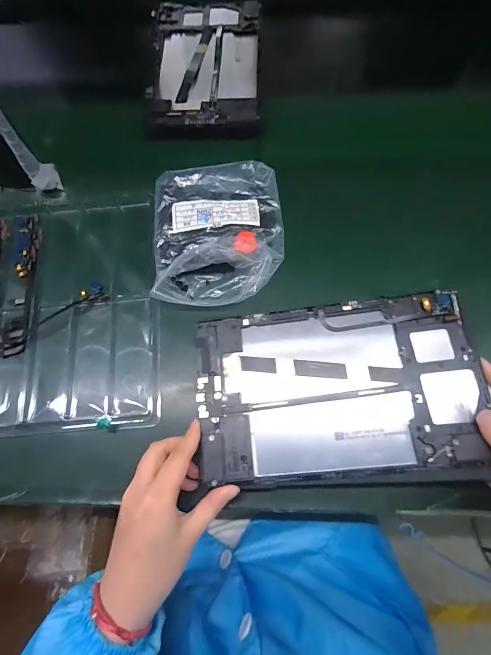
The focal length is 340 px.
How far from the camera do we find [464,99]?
0.581 metres

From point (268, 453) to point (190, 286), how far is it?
18.9cm

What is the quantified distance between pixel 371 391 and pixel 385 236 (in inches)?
18.63

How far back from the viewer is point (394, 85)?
0.885 meters

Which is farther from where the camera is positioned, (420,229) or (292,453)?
(420,229)

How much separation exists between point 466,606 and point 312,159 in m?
1.117

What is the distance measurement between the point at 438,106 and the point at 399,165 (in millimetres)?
103

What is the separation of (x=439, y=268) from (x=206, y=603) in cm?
59.0

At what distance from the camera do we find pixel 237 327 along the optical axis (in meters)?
0.317

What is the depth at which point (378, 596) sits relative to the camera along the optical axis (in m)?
0.368

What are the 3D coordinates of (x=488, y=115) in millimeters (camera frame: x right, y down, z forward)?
(386, -337, 554)

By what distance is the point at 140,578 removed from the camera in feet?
0.752

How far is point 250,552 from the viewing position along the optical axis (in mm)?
386

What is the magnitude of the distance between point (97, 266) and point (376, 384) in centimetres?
31.3

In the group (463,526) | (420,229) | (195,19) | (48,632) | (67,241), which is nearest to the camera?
(48,632)

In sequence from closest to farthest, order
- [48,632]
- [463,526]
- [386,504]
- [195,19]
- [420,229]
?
1. [48,632]
2. [386,504]
3. [195,19]
4. [420,229]
5. [463,526]

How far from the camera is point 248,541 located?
1.302 ft

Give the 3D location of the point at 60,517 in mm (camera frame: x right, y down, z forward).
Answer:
(-380, 390, 673)

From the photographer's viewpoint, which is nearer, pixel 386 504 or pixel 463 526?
pixel 386 504

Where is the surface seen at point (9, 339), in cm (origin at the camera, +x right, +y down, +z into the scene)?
(-24.8, 1.3, 34.8)

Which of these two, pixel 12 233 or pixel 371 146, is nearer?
pixel 12 233

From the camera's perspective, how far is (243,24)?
491 millimetres

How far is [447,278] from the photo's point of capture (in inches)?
22.71
